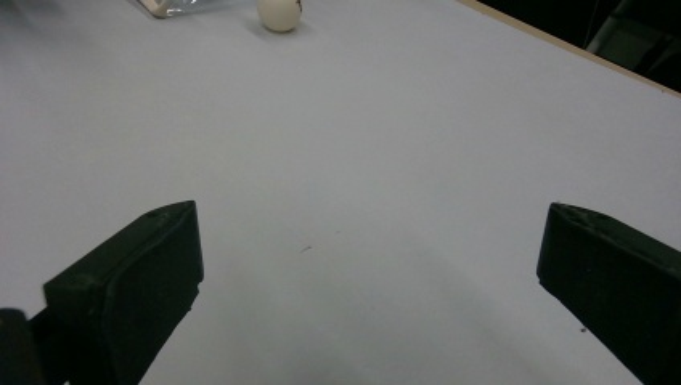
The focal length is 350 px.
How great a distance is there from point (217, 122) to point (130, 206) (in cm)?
7.6

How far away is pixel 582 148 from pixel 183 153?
0.913 ft

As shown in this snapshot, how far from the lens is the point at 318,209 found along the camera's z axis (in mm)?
188

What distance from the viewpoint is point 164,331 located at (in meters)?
0.070

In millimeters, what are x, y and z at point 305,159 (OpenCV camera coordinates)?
(-21, -20, 212)

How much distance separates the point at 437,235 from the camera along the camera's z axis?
18.8 cm

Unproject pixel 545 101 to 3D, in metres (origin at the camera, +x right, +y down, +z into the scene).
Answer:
(0.176, -0.078, 0.298)

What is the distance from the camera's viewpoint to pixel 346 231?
0.181 meters

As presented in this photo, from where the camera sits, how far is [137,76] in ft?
0.802

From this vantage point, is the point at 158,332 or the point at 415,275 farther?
the point at 415,275

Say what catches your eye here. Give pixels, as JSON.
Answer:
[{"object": "small cream ball", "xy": [278, 15]}]

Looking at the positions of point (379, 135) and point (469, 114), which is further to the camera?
point (469, 114)

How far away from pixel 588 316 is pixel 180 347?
134 millimetres

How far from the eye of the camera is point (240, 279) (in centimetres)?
15.6

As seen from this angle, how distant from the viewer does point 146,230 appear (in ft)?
0.232

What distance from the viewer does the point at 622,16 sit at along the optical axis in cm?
124.2

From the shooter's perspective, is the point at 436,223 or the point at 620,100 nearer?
the point at 436,223

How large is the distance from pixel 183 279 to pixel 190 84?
0.208 metres
